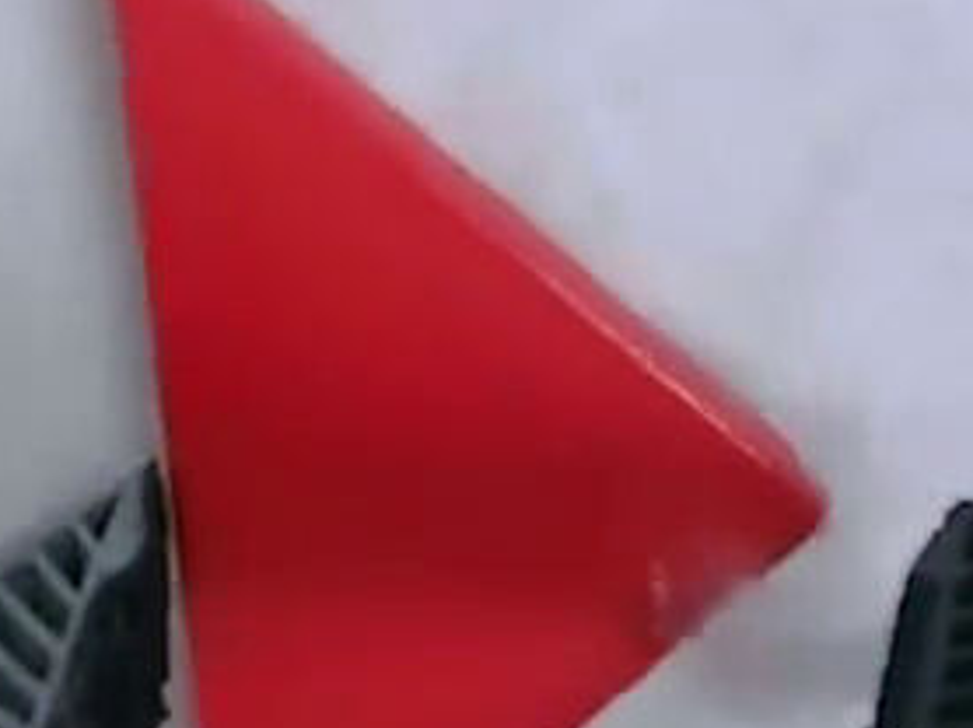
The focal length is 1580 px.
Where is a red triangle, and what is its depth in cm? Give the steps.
Position in the image: (460, 491)
Opposite edges: (167, 447), (713, 385)
Apparent size = √((713 − 167)² + (447 − 385)²) = 550 px
True size ≈ 4.1 cm
Distance from the camera = focal length × true size ÷ apparent size = 1580 × 4.1 ÷ 550 = 11.8 cm
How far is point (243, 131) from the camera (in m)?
0.108
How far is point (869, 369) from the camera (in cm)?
12.4
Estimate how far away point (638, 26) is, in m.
0.113
